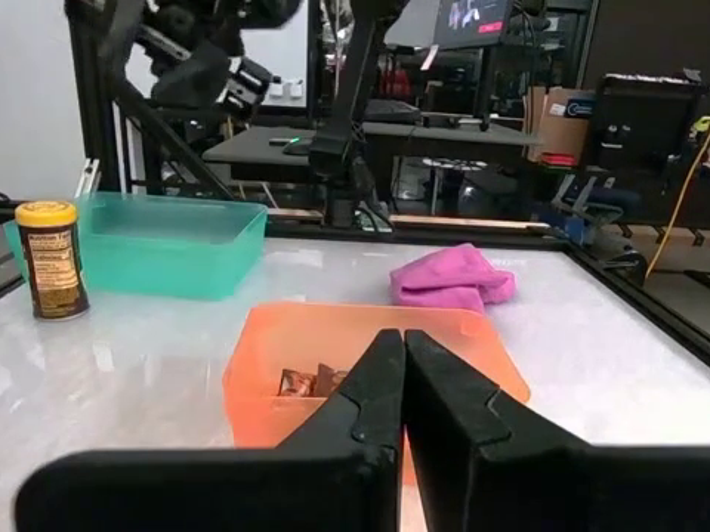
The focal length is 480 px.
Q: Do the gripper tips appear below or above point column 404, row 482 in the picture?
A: above
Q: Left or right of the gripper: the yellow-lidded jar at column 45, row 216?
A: left
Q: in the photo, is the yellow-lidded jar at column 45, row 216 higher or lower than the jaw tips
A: higher
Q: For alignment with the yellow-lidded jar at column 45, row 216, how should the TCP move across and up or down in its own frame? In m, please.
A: left: 0.281, then down: 0.048
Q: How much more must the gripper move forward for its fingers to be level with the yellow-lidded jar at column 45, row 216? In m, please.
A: 0.304
